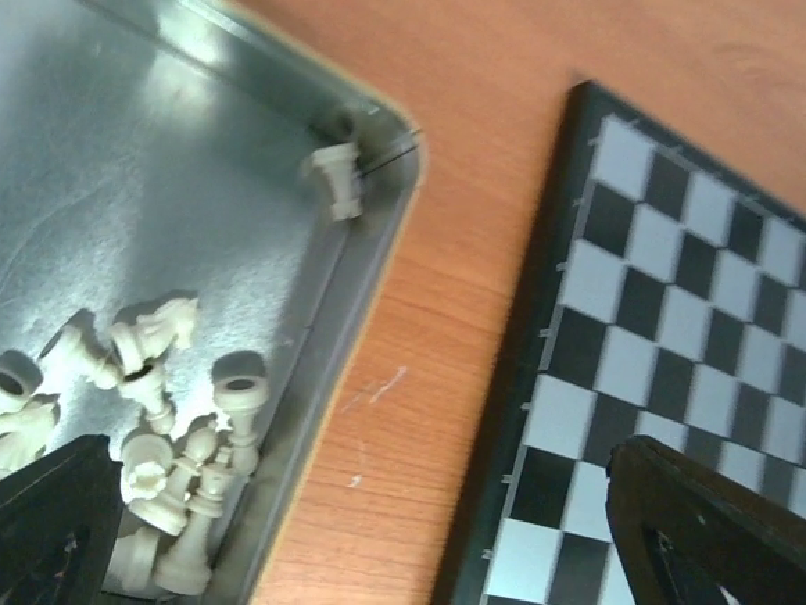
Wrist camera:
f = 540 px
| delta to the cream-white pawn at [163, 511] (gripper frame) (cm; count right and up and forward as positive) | -6.5, -7.1, 5.3 |
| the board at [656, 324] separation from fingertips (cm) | 22.7 |
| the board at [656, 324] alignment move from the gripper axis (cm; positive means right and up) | 14.5, -6.3 |
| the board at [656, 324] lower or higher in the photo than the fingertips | higher |
